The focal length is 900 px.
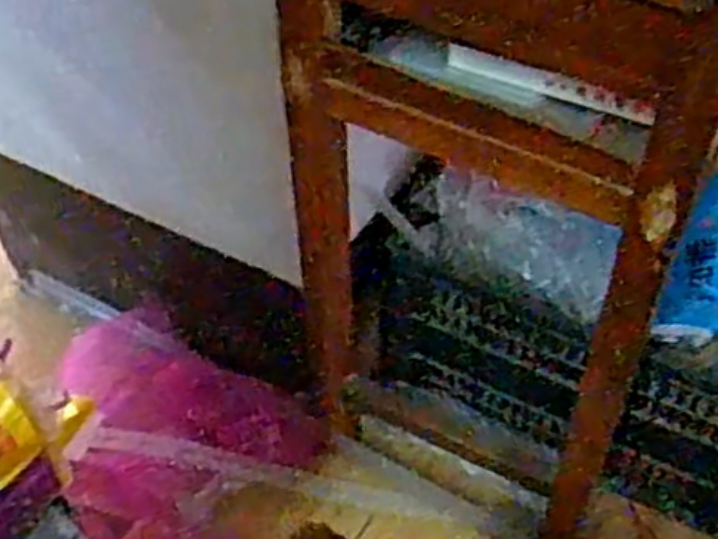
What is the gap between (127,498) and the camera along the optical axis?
111.8cm

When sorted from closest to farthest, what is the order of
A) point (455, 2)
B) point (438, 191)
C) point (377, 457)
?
point (455, 2)
point (438, 191)
point (377, 457)

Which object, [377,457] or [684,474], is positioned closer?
[684,474]

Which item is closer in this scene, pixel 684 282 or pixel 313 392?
pixel 684 282

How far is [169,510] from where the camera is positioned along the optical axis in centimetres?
112.5

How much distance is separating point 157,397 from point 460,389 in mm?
375

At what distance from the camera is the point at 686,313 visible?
914 mm

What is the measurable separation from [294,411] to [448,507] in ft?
0.744

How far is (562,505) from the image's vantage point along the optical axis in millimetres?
1017

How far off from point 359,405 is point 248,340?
165 mm

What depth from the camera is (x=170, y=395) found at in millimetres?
1143

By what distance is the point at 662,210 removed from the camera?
62.7 centimetres

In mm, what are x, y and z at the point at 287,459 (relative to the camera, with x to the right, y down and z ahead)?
(-89, 239, 1130)

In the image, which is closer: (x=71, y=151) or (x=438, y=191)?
(x=438, y=191)

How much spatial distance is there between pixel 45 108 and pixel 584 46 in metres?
0.682

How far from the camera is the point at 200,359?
3.793ft

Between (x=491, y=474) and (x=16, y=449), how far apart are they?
0.651 meters

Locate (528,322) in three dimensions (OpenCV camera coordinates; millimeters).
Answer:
(188, 59, 984)

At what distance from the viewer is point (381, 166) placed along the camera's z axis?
3.313 feet

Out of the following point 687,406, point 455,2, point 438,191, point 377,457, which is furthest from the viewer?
point 377,457

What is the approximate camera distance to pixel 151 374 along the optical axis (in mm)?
1141

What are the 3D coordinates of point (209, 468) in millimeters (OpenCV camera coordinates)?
(-185, 250, 1137)

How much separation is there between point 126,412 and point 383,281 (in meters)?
0.356
